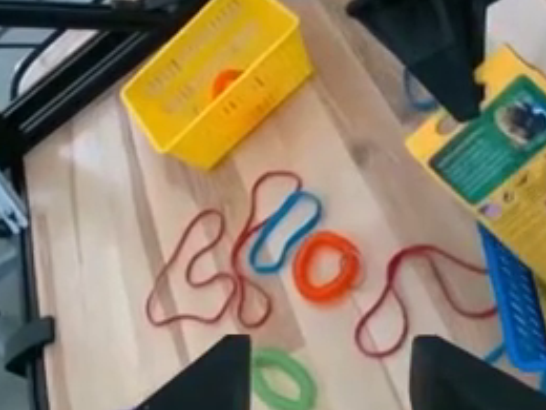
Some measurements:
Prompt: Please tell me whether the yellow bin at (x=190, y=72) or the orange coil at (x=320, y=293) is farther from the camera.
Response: yellow bin

